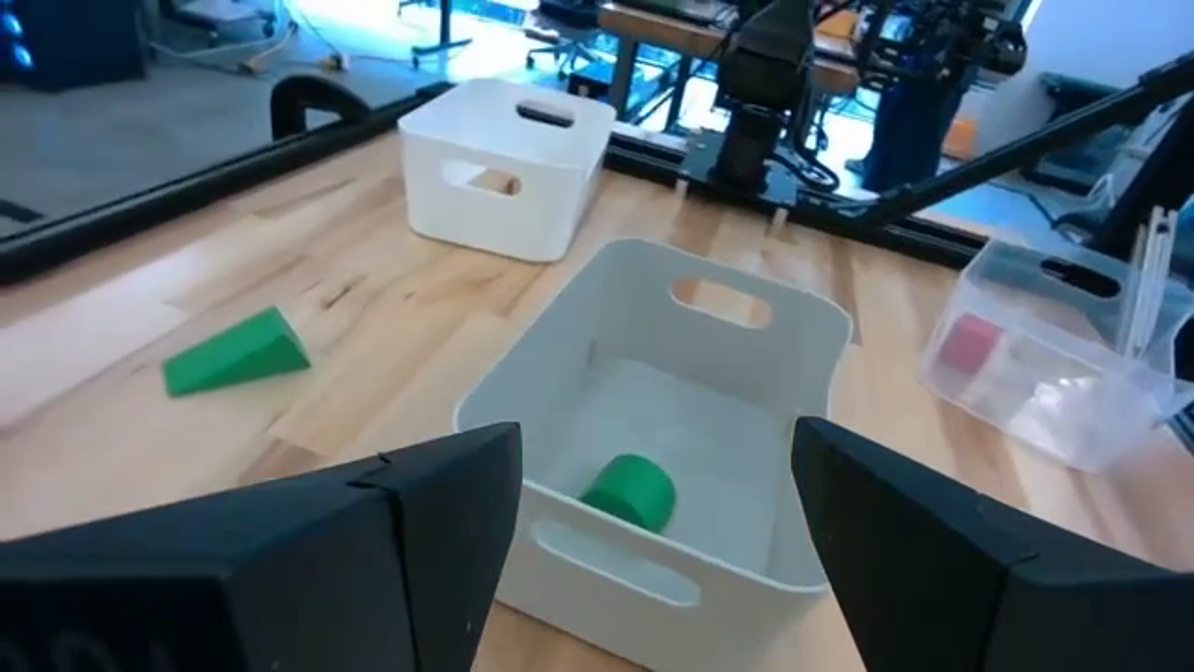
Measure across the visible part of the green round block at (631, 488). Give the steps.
Physical span ≈ 3.8 cm
Edge pixels: (599, 472), (673, 509)
Span in pixels = √((673 − 599)² + (509 − 472)²) = 83 px
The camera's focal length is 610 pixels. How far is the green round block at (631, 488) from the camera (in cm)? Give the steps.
Depth = focal length × physical span / span in pixels = 610 × 3.8 / 83 = 27.9 cm
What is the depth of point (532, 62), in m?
3.853
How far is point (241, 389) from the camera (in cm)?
30.9
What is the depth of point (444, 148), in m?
0.420
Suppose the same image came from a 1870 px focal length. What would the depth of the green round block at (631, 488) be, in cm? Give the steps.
Depth = focal length × physical span / span in pixels = 1870 × 3.8 / 83 = 85.6 cm
